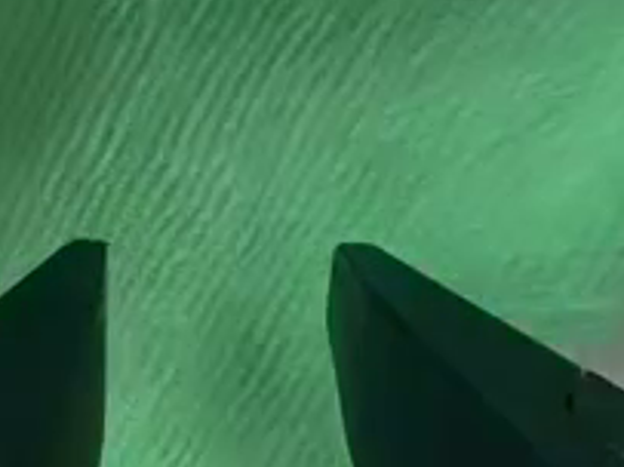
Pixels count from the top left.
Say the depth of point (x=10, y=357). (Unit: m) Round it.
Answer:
Close to 0.08 metres.
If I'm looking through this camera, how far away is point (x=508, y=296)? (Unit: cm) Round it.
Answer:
That's 14 centimetres.
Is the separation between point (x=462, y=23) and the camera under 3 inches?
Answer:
no
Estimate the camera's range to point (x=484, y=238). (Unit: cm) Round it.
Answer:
The camera is 14 centimetres from point (x=484, y=238).
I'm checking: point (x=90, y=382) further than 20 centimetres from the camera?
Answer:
no
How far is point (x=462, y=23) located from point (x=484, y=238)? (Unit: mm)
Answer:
About 29 millimetres, straight-line.
